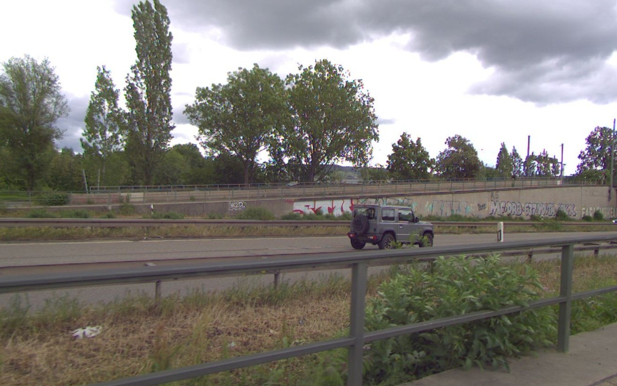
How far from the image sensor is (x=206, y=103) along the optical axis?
4798cm

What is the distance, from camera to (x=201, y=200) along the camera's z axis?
3518cm

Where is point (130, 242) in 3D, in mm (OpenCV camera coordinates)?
(-6049, 1613, 14861)

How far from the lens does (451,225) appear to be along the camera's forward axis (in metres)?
30.2

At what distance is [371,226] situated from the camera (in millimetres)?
16333

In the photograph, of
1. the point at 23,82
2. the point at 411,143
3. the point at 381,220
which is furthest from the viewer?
the point at 411,143

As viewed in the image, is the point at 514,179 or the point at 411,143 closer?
the point at 411,143

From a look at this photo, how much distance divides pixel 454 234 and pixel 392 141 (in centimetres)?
4432

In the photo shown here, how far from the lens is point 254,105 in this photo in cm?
4547

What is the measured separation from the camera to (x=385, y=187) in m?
57.8

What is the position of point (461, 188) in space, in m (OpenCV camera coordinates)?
(18.67, -0.59, 57.89)

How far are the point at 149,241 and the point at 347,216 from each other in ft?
22.8

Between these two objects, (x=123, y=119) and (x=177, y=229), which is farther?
(x=123, y=119)

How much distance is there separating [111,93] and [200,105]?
37.4ft

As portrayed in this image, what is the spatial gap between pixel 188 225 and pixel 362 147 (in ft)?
121

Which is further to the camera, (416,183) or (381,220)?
(416,183)

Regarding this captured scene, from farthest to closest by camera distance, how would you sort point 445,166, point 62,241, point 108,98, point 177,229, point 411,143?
1. point 445,166
2. point 411,143
3. point 108,98
4. point 177,229
5. point 62,241

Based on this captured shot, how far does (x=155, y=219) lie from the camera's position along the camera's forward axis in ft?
59.6

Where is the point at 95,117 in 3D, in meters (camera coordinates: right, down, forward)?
(-23.67, -8.03, 48.39)

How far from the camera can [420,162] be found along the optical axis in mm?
65990

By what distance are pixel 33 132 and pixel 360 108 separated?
112ft

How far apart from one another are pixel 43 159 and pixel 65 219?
2833 centimetres

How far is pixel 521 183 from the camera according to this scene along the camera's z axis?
67.8 meters
